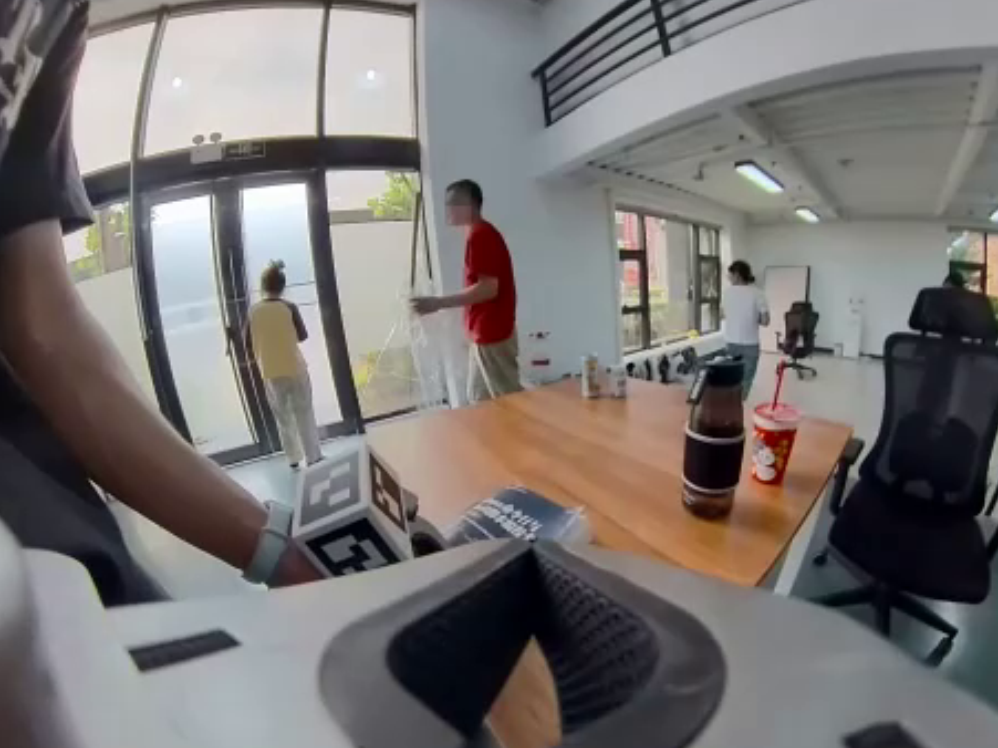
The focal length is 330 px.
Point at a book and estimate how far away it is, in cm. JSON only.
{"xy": [516, 518], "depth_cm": 47.0}
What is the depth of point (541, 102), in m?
3.16
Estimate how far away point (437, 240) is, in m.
2.89
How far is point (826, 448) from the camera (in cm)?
61.6
